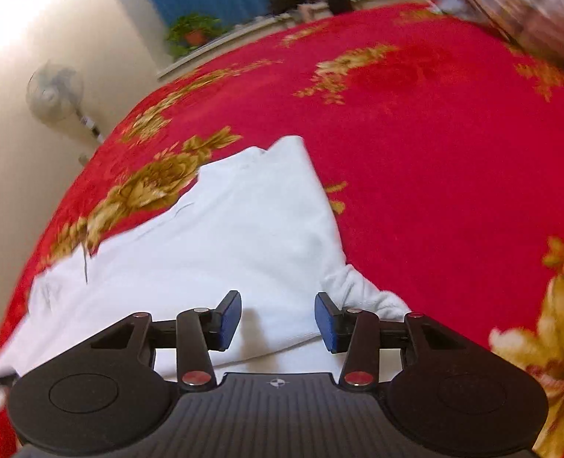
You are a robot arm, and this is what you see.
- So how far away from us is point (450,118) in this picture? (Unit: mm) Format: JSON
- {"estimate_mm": 258}
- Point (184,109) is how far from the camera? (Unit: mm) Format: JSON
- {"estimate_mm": 656}
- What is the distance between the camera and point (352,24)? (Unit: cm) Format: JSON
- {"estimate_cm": 77.3}
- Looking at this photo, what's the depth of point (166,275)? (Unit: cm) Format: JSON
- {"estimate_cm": 22.5}
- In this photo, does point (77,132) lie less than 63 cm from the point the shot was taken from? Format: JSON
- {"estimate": false}
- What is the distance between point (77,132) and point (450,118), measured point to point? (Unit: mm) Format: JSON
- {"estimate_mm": 2198}
